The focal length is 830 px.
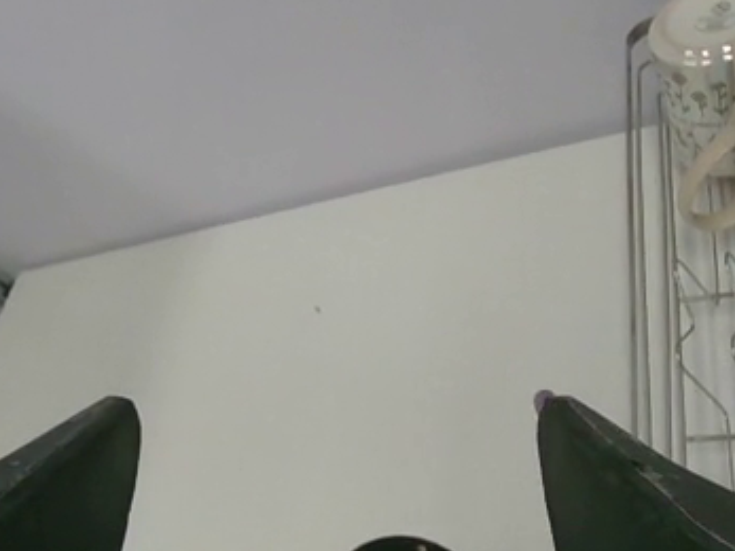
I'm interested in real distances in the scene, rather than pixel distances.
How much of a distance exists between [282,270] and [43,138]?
0.29 metres

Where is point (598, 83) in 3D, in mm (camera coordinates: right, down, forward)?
(198, -164, 718)

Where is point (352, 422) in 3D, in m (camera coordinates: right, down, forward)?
(-0.012, 0.123, 0.688)

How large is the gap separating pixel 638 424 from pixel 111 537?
502mm

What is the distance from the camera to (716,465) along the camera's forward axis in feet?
1.74

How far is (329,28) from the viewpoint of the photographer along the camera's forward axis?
0.71 metres

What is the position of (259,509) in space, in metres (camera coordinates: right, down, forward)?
(-0.089, 0.193, 0.678)

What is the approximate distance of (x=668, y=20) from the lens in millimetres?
589

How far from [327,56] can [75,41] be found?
0.24 metres

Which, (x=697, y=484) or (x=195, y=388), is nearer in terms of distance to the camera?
(x=697, y=484)

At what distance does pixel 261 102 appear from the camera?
79.4 cm

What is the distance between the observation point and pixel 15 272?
109.4cm

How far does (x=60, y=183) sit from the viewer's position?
36.85 inches

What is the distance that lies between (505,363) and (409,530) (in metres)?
0.15

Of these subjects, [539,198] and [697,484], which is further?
[539,198]

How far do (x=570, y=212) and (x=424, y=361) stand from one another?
0.589ft

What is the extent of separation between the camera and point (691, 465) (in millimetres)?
538

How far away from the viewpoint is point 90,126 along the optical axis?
853mm

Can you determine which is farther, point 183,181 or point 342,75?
point 183,181

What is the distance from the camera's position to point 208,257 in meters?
0.92

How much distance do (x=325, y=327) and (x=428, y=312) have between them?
10.5 centimetres

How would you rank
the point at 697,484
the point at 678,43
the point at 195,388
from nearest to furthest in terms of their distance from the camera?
the point at 697,484
the point at 678,43
the point at 195,388

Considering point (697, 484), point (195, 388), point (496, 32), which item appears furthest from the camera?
point (195, 388)
